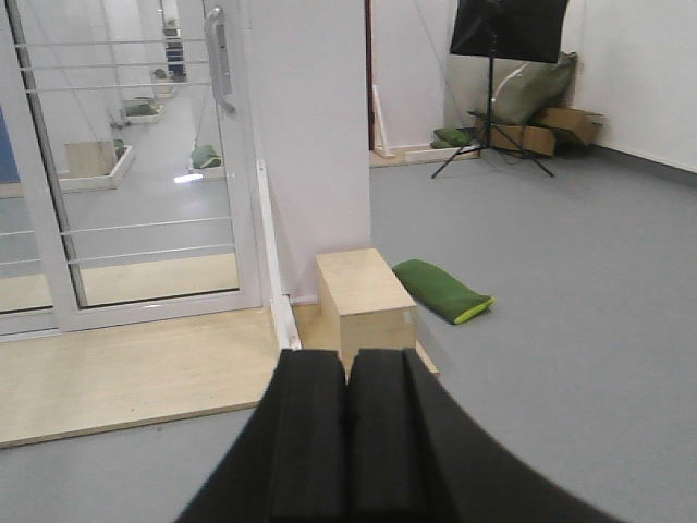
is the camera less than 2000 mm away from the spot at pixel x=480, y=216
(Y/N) N
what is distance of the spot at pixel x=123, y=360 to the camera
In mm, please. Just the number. 1765
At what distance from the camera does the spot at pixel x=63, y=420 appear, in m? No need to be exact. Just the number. 1.49
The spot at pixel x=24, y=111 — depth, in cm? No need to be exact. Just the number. 168
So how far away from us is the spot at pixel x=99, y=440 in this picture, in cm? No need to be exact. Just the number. 144
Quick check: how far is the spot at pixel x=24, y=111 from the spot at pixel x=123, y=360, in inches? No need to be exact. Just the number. 33
